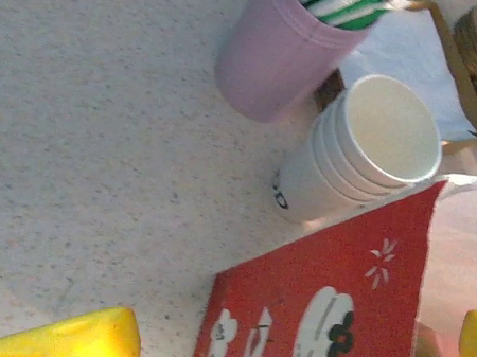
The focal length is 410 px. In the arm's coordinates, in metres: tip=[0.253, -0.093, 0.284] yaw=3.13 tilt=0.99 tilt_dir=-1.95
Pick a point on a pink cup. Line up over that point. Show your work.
Pink cup: at (271, 64)
Where the gripper would land: (132, 353)
Error right in the image ≈ 0.068 m
Error up in the image ≈ 0.236 m
Image right, in the arm's axes = (cos(yaw), sin(yaw)) = (cos(3.13), sin(3.13)) = (-1.000, 0.012)
Image up, in the arm's axes = (-sin(yaw), cos(yaw)) = (-0.012, -1.000)
Move = error right * image right + error up * image up = 0.068 * (-1.000, 0.012) + 0.236 * (-0.012, -1.000) = (-0.071, -0.235) m
New position = tip + move = (0.253, -0.093) + (-0.071, -0.235) = (0.182, -0.328) m
Length of the move = sqrt((-0.071)^2 + (-0.235)^2) = 0.245 m
Lined up to begin with (within 0.02 m)? 0.245 >= 0.02, so no
